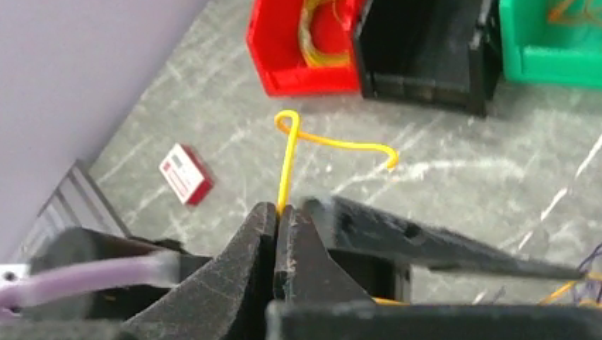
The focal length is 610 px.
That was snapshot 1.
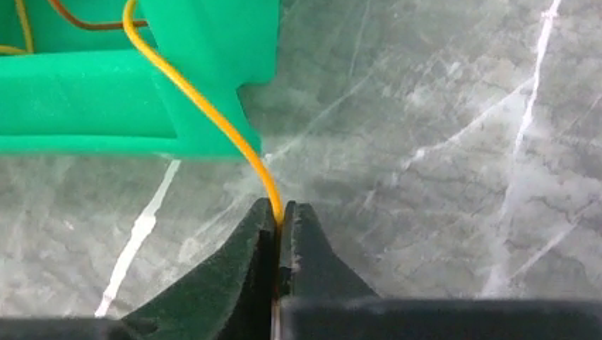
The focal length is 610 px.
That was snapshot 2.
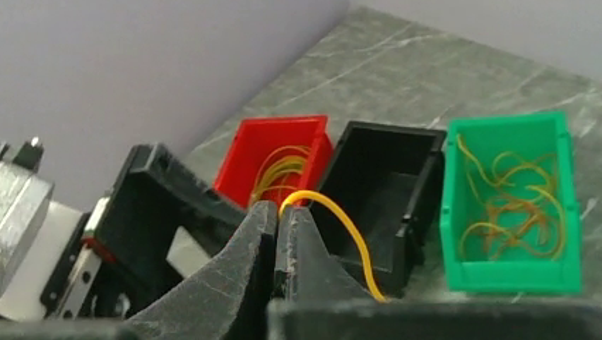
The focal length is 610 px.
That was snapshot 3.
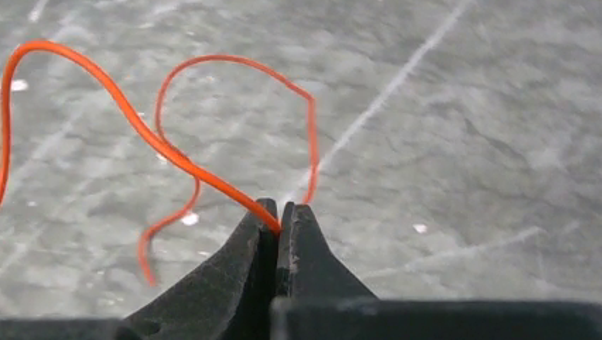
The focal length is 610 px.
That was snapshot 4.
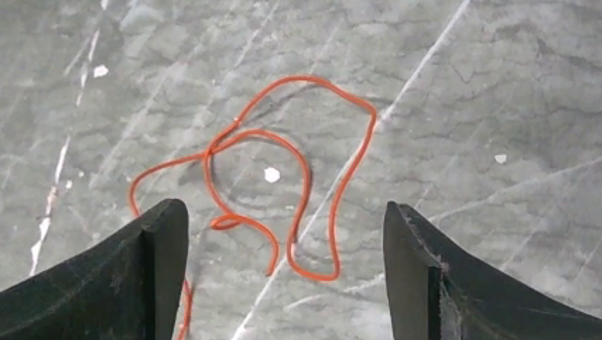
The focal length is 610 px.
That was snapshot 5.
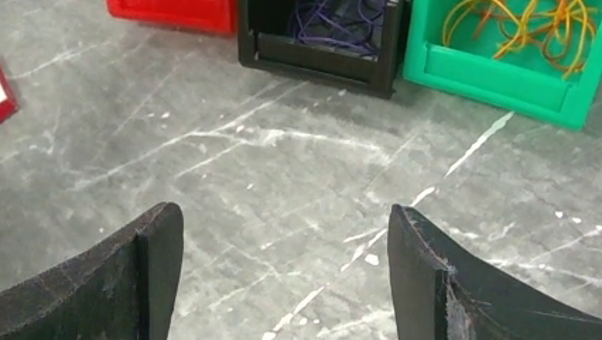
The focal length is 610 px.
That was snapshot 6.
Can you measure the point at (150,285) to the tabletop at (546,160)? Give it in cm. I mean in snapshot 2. 11.0
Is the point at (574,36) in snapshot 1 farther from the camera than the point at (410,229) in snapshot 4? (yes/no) Yes.
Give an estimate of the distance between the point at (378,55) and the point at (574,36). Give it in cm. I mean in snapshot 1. 16.6
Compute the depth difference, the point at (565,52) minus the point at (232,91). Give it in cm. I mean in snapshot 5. -5.0
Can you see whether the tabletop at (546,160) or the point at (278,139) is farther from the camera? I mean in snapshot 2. point at (278,139)
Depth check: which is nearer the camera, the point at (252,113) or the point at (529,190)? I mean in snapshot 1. point at (529,190)
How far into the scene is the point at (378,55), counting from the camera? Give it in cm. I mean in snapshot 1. 55.5
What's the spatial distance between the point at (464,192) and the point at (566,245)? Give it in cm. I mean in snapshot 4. 4.4
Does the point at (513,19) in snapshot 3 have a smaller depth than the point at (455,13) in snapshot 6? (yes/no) No.
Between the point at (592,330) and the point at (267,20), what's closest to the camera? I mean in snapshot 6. point at (592,330)
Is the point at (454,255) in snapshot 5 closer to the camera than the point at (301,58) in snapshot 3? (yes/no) Yes.
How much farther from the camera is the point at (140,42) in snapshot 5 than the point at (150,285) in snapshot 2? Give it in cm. 13.6
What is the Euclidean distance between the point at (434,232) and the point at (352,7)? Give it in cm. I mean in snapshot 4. 10.8
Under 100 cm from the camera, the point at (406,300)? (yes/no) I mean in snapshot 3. Yes.
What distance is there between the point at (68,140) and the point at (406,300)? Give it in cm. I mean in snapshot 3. 47.5
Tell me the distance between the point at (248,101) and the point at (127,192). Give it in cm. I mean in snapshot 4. 6.7
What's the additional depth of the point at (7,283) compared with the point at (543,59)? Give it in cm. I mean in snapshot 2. 5.3
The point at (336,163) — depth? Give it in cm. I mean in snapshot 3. 68.8
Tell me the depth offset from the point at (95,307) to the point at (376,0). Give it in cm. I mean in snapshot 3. 68.7
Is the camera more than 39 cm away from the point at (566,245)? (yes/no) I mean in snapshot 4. No.
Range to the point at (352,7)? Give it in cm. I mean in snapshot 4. 27.8
